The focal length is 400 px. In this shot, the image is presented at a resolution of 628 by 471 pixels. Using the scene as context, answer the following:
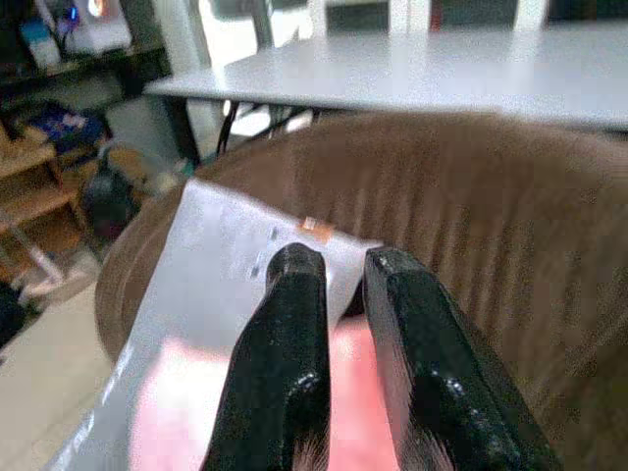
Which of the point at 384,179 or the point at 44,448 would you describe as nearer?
the point at 384,179

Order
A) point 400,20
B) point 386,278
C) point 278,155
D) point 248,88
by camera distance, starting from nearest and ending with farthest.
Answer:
point 386,278 → point 278,155 → point 248,88 → point 400,20

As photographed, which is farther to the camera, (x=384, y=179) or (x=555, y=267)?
(x=384, y=179)

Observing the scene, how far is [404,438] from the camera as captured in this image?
0.07 metres

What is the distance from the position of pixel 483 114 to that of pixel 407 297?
1.711 feet

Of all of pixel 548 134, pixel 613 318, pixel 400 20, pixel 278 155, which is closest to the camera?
pixel 613 318

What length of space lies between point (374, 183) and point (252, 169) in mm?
176

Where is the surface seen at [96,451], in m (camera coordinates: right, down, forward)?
(-0.214, 0.214, 0.389)

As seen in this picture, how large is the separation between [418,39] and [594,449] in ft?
3.28

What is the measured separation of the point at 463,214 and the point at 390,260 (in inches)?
16.38

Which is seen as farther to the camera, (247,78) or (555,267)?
(247,78)

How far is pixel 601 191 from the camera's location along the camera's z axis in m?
0.40

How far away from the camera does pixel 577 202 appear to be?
1.325 feet

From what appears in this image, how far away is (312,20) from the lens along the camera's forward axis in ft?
4.27

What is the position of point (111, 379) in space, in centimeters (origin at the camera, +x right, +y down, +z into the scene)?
(-21.9, 15.7, 42.6)

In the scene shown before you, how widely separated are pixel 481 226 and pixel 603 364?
175 mm

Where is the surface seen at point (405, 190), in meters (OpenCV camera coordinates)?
(0.115, -0.053, 0.504)

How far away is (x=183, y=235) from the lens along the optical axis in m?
0.48

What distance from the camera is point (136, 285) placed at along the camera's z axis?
0.52 meters

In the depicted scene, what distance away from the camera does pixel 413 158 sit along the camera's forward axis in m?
0.51

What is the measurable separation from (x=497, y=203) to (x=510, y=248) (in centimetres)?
5.3

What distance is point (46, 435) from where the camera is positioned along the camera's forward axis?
992 mm

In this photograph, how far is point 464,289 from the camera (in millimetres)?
466
